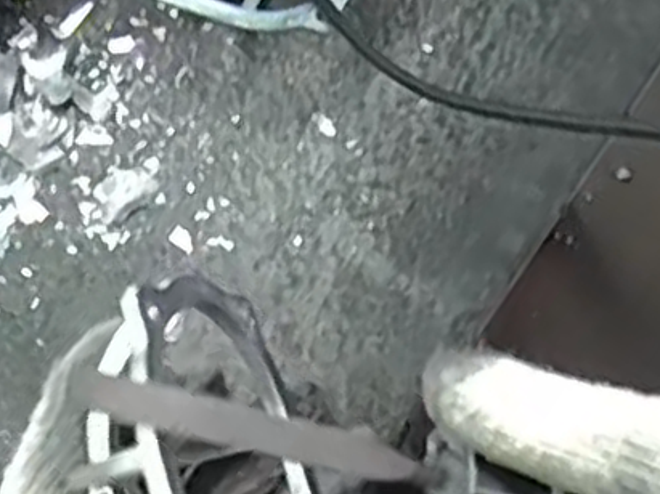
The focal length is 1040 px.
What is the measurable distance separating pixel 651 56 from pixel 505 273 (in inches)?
4.54

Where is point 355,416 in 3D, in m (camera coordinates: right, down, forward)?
(0.009, 0.059, 0.368)

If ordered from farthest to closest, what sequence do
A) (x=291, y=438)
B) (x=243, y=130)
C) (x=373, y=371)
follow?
(x=243, y=130)
(x=373, y=371)
(x=291, y=438)

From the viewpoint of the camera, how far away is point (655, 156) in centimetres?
130.0

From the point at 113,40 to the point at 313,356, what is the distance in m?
0.160

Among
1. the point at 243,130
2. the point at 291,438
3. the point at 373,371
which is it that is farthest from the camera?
the point at 243,130

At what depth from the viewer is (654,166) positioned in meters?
1.302

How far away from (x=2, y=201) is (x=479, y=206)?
18.4cm

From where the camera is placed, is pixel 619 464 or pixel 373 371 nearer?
pixel 619 464

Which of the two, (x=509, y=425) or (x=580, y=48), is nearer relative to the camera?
(x=509, y=425)

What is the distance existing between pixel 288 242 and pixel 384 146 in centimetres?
5.6

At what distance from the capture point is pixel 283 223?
395mm

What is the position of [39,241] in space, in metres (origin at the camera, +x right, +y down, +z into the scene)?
(-0.111, -0.002, 0.390)

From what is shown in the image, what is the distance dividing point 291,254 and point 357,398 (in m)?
0.060

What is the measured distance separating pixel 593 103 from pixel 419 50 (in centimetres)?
7.1

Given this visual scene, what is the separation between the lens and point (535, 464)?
23.3 cm

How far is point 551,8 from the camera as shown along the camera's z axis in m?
0.433

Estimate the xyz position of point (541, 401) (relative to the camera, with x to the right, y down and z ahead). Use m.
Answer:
(0.047, 0.035, 0.240)

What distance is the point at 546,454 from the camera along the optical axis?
0.231m

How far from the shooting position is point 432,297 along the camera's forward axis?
0.384 meters

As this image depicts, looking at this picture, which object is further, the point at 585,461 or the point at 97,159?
the point at 97,159

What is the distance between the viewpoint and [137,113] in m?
0.413

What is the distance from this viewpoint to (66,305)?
1.247 ft
